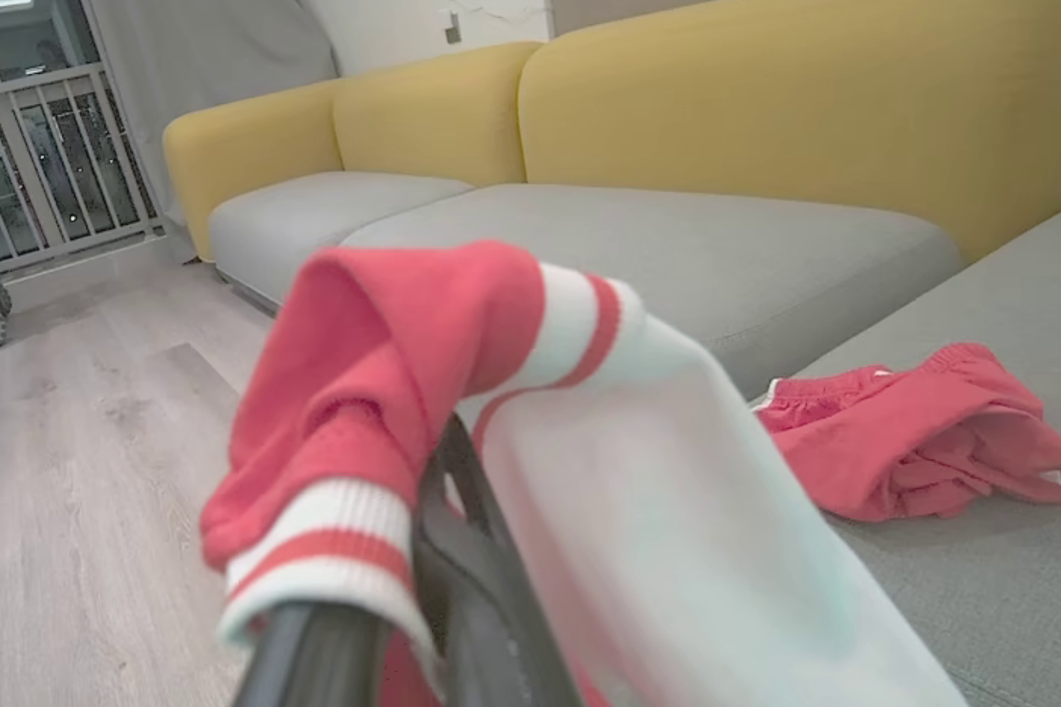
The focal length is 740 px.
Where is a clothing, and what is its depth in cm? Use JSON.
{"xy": [738, 642], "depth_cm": 11.3}
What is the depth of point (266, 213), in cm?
234.7
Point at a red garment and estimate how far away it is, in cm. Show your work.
Location: (906, 441)
Opposite edges: (914, 368), (931, 514)
Apparent span = √((931 − 914)² + (514 − 368)²) = 147 px
Physical span ≈ 9.8 cm
Distance from the camera = focal length × physical span ÷ apparent span = 740 × 9.8 ÷ 147 = 49.3 cm
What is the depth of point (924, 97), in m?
1.079
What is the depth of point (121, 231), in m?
3.871
